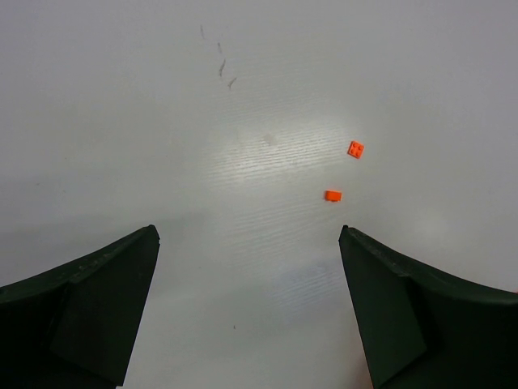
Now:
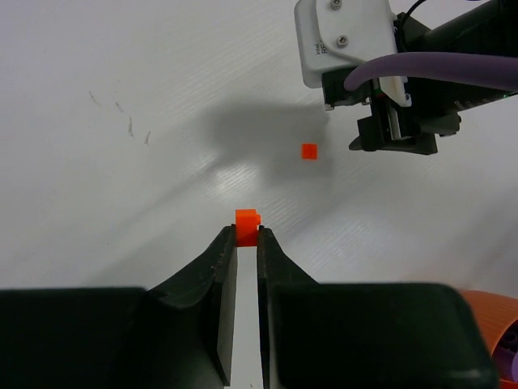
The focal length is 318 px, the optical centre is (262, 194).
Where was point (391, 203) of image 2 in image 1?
[405, 224]
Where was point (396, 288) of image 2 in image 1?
on the gripper
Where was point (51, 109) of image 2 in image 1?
[166, 26]
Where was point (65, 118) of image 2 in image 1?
[173, 38]
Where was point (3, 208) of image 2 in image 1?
[97, 90]
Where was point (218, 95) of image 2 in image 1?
[300, 72]
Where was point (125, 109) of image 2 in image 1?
[224, 51]
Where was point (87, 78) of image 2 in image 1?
[204, 14]
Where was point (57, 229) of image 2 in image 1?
[131, 125]
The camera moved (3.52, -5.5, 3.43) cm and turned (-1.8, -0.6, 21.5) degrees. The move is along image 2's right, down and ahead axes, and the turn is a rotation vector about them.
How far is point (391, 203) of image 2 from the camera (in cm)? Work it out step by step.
Same point in image 1: (405, 224)
Lens distortion: small
With the camera's turn undone = (405, 224) rotated by (1.8, 0.6, -21.5) degrees = (408, 159)
Shift in y = 159 − 203 = -44 px
Pixels from centre = 159 − 194 = -35 px
Depth = (focal length × move down − pixels from centre × move ahead) ÷ shift = (318 × (-5.5) − (-35) × 3.43) ÷ (-44) = (-1749 − (-120.05)) ÷ (-44) = -1628.95 ÷ (-44) = 37.0 cm
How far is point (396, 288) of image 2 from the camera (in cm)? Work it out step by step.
Same point in image 1: it moves with the camera, so can't triangulate
Estimated depth ≈ 3.4 cm
